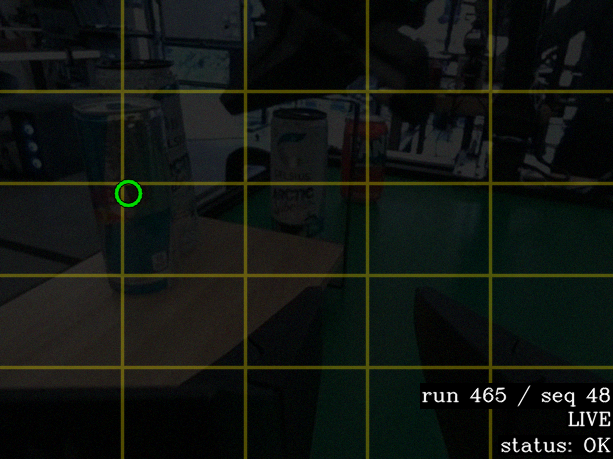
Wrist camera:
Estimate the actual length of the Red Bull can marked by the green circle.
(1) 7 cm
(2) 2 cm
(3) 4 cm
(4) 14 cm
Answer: 4
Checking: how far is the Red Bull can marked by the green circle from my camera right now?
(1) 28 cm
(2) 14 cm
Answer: 1
